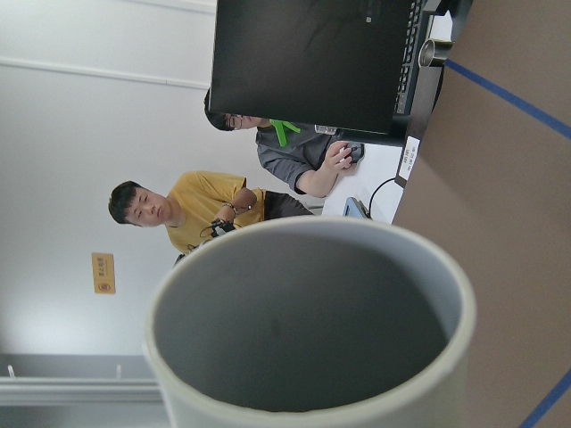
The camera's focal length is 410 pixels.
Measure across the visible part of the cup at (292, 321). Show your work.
True span: about 8.1 cm
Opposite edges: (146, 321), (475, 321)
Span in pixels = 475 - 146 = 329 px
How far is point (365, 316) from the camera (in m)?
0.141
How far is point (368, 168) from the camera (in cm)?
115.5
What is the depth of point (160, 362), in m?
0.094
